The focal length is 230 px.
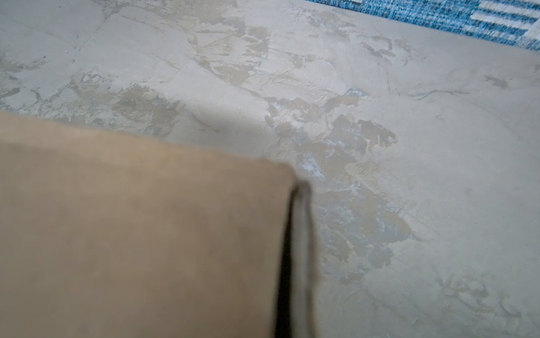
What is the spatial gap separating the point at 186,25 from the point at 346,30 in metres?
0.21

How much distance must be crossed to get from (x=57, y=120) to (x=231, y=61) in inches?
7.50

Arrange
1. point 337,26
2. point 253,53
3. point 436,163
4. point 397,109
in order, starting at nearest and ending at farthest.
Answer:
point 436,163, point 397,109, point 253,53, point 337,26

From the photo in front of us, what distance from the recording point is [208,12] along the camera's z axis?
30.5 centimetres

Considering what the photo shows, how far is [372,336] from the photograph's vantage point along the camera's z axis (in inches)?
6.07

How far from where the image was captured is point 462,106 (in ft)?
0.82

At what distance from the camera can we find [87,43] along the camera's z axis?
267 millimetres

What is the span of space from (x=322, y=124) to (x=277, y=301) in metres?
0.15

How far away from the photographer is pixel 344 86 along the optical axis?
253 millimetres

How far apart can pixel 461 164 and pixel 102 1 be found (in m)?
0.48

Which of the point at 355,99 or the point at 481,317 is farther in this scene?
the point at 355,99

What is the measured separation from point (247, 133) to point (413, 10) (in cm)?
30.8

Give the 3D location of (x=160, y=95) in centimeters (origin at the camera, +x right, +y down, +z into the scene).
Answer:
(-11.8, -7.4, 23.6)

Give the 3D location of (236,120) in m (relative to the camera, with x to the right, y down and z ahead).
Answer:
(-0.035, -0.046, 0.226)

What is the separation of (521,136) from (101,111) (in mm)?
417

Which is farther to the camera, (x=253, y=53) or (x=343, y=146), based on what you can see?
(x=253, y=53)

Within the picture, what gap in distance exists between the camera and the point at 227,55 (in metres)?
0.27

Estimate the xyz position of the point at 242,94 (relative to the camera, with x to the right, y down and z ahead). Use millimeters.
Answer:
(-30, -75, 242)

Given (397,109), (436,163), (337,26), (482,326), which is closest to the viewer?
(482,326)

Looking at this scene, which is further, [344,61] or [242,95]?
[344,61]

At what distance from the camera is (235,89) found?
24.4 centimetres

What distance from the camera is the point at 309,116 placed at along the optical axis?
0.23 metres

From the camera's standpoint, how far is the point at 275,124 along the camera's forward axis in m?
0.23
